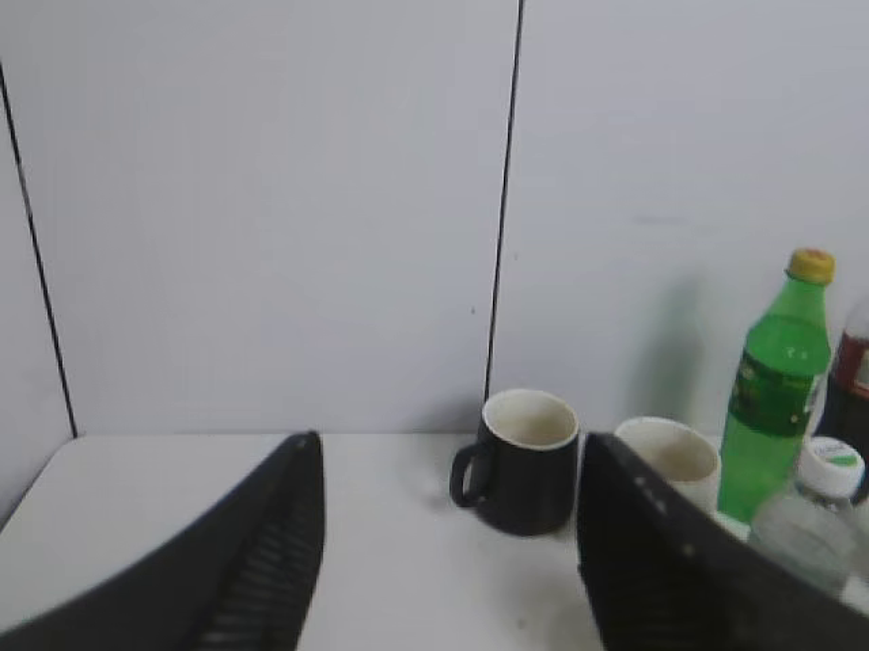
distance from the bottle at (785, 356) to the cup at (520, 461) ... 223mm
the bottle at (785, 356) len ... 239mm
